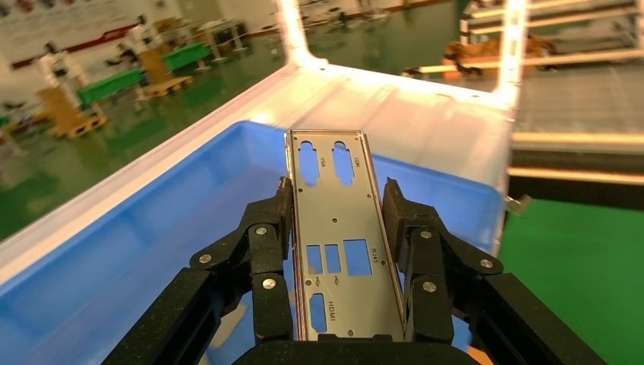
Q: How far is the surface at column 594, row 274 from where the picture was taken, in centimeters? A rough figure will do.
A: 60 cm from the camera.
Q: Depth estimate for the surface at column 515, row 59, please. Measure in centimeters. A rough figure will do.
A: Approximately 57 cm.
Q: How far from the camera would you say the surface at column 359, row 119 is, in centimeters? A rough figure will do.
A: It's roughly 62 cm from the lens.
Q: Nearer to camera: the surface at column 310, row 56, or the surface at column 411, row 104?
A: The surface at column 411, row 104.
Q: Judge whether the surface at column 584, row 259 lies more than 30 cm away from the camera. Yes or no?
A: yes
Q: Kindly provide the distance between the surface at column 310, row 56 and the surface at column 584, row 259. Measure in centimeters. A rough figure will do.
A: About 72 cm.
Q: Camera distance of the surface at column 307, row 118, in centimeters? A rough figure will do.
A: The surface at column 307, row 118 sits about 62 cm away.
